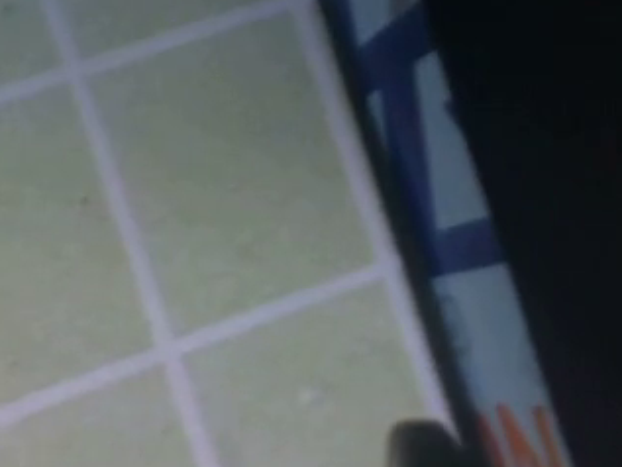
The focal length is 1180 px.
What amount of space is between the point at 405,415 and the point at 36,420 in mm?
61

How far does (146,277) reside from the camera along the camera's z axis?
0.619 feet

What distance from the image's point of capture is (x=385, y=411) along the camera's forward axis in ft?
0.649

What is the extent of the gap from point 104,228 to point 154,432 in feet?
0.111

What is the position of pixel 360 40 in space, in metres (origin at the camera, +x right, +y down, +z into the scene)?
(0.008, -0.032, 0.197)

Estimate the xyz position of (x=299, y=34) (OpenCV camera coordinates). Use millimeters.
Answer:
(-2, -34, 202)

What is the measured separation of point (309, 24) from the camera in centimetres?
20.2

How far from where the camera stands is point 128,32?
19.3 cm

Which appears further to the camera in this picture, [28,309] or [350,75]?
[350,75]

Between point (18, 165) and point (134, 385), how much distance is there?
0.130 feet

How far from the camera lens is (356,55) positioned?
200 mm

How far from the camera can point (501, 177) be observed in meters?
0.159

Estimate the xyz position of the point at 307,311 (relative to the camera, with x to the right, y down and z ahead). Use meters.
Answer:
(-0.001, 0.013, 0.196)

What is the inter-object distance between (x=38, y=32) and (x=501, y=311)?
0.085m

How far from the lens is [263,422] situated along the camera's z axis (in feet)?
0.628

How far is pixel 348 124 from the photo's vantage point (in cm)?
20.2

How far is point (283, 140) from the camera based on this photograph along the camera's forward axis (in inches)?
7.81
